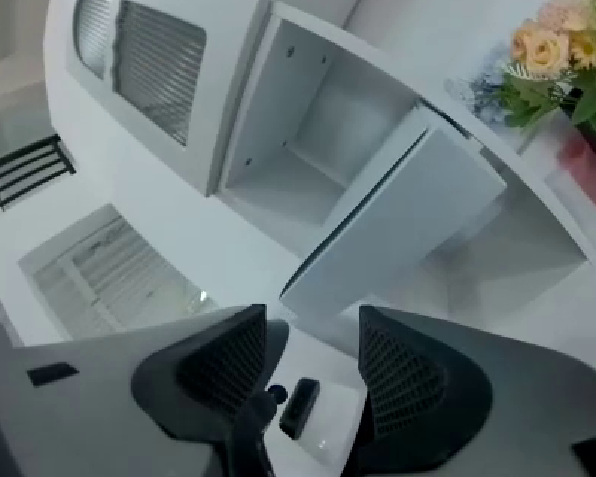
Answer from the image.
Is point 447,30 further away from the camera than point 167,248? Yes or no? no
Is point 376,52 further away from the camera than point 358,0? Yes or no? no
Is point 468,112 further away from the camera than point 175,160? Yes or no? no
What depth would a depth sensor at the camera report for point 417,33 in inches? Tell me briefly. Approximately 10.8 in.
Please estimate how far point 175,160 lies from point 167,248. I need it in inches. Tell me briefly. Somewhere around 44.8 in.
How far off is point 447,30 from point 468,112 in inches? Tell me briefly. About 11.2 in apart.
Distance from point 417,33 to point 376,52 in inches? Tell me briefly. Straight line: 10.7 in.
